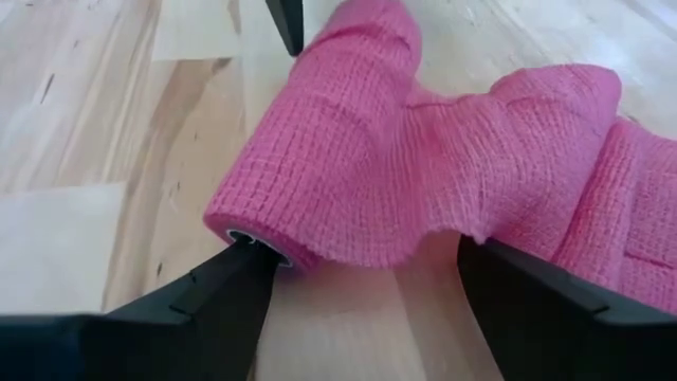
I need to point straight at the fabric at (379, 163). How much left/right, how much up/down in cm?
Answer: 0.2 cm to the right, 2.7 cm up
